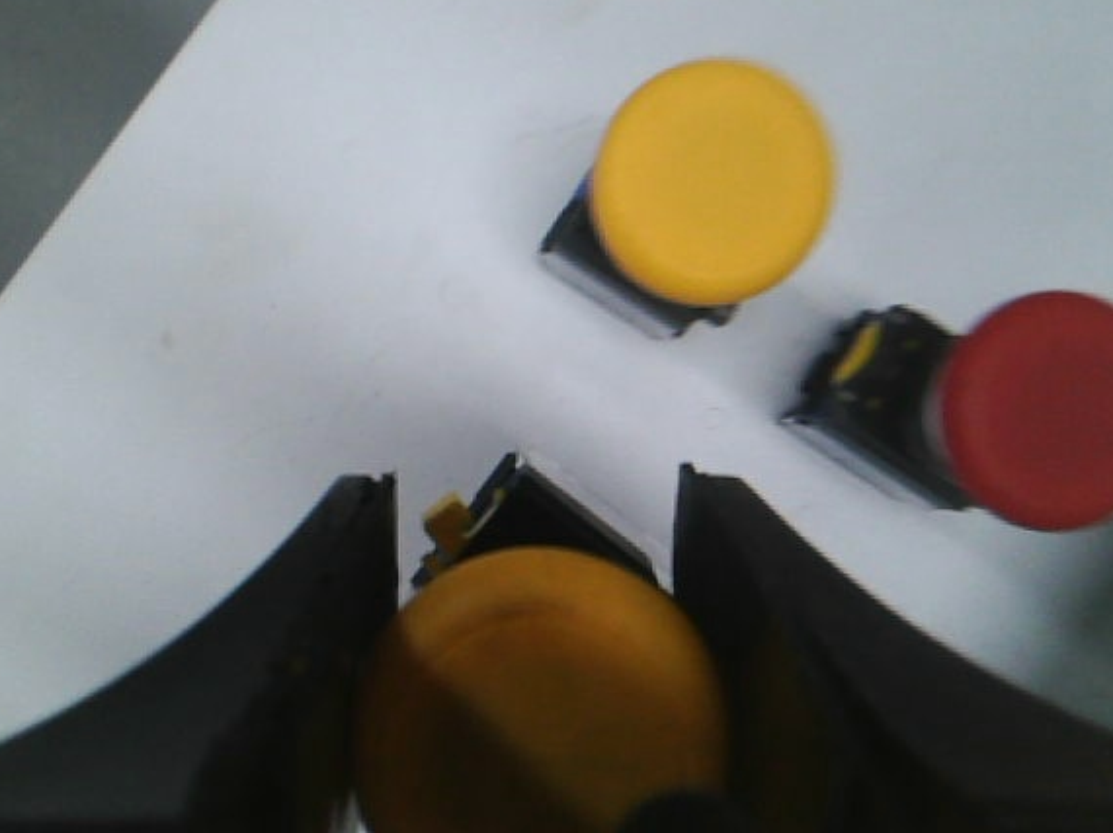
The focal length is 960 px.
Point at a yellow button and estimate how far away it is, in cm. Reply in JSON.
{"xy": [541, 677], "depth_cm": 9.7}
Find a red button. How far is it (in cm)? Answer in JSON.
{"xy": [1039, 408], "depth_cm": 14.7}
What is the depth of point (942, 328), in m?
0.183
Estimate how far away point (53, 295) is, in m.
0.208
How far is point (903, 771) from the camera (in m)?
0.066
